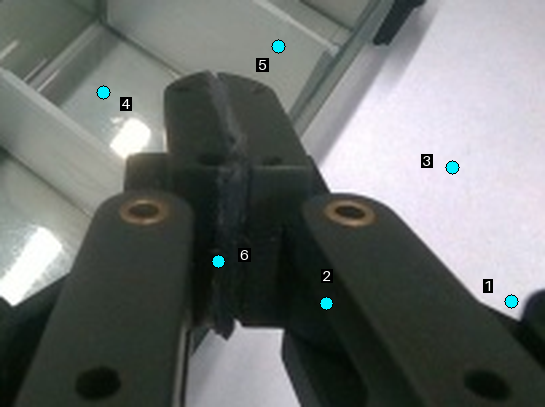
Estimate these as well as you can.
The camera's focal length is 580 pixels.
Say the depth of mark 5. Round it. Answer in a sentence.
It's roughly 0.13 meters from the lens.
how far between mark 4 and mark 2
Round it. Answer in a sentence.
It comes to 0.11 meters.
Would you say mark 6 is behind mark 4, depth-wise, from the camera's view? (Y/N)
N
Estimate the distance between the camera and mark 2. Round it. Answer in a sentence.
It's 0.07 meters away.
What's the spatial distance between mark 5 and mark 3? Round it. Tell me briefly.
Best guess: 0.07 meters.
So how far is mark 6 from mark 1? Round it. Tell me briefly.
Approximately 0.10 meters.
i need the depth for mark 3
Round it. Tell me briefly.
Estimated at 0.18 meters.
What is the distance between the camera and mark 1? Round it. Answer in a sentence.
It's about 0.16 meters away.
